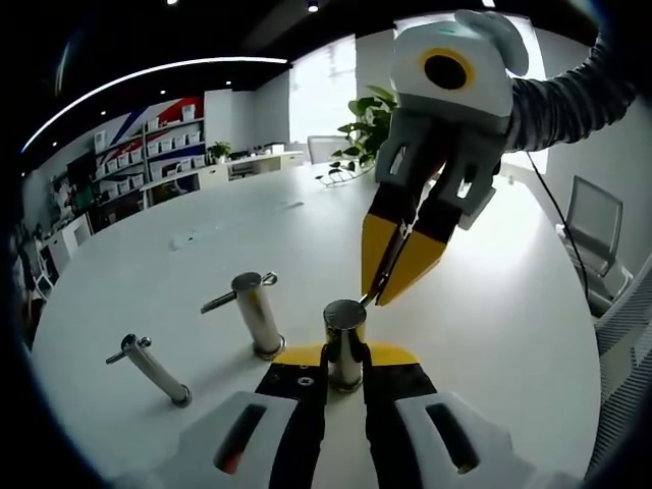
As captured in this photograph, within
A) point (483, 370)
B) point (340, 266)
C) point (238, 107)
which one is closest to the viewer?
point (483, 370)

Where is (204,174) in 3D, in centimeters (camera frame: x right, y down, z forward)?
(-171.9, -94.8, 222.6)

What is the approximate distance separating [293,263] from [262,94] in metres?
5.692

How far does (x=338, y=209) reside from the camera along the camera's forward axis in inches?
16.95

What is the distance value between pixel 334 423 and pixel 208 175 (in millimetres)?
2939

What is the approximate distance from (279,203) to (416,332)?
42.0cm

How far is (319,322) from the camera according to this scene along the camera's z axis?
0.172 m

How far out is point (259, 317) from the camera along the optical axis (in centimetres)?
12.0

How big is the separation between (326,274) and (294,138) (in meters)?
4.349

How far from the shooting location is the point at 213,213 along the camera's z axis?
0.449m

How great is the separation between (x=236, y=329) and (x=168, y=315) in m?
0.089

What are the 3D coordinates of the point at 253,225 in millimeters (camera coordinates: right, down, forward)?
(-155, -43, 363)

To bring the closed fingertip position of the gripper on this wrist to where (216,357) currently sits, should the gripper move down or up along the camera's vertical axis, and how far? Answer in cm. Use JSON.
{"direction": "down", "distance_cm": 2.5}

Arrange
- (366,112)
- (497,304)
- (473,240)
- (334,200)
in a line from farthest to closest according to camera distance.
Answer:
(366,112), (334,200), (473,240), (497,304)

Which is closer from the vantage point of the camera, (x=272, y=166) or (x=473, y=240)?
(x=473, y=240)

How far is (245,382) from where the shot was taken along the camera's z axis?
0.384 feet

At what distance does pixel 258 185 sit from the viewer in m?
0.703

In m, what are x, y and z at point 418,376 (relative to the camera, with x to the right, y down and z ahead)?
(0.031, 0.051, 0.072)

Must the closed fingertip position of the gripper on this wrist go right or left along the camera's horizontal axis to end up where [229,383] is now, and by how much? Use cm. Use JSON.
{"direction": "left", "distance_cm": 8.0}

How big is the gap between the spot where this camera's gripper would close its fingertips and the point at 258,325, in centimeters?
5.6

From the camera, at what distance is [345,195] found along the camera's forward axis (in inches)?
20.92

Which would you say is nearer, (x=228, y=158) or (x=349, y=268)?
(x=349, y=268)

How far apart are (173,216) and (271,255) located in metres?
0.430

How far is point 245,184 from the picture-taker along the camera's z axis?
0.750m

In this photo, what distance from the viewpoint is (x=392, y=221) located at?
129 mm

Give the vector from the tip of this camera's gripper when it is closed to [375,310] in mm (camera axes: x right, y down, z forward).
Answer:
(28, -5, 68)

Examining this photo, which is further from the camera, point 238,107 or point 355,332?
point 238,107
